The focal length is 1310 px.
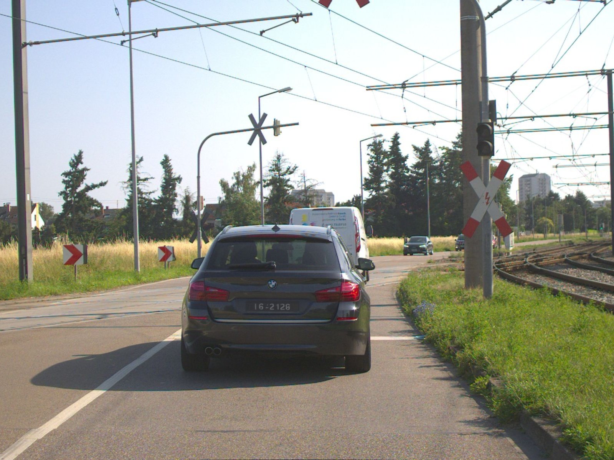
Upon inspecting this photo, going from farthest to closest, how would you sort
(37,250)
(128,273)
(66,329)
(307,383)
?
(128,273) > (37,250) > (66,329) > (307,383)

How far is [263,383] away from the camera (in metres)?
12.3

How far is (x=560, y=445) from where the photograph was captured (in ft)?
27.4

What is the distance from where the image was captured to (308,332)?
1178 centimetres

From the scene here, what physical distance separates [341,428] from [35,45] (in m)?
22.8

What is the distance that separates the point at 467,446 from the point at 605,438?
4.43 feet

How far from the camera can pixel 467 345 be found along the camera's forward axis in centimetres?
1414

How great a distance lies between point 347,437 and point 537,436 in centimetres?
131

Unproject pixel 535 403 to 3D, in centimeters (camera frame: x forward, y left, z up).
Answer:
(948, -164, -124)

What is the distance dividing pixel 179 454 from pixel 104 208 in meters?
24.6

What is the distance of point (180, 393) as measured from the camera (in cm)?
1159

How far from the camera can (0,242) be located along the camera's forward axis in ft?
110

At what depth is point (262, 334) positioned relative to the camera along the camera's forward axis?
38.5 ft

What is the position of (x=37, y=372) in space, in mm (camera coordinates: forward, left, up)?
(12890, 2647, -1390)

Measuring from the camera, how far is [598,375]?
10242mm

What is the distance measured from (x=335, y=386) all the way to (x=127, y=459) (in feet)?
12.8

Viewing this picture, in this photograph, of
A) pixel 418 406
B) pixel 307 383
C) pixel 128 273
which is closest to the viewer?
pixel 418 406

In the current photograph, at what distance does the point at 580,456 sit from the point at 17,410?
181 inches

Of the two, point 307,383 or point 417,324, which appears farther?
point 417,324

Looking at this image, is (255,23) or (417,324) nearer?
(417,324)

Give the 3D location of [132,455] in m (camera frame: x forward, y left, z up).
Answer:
(8.41, 1.12, -1.44)

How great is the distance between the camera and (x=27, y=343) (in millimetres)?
15803

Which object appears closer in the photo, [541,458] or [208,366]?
[541,458]
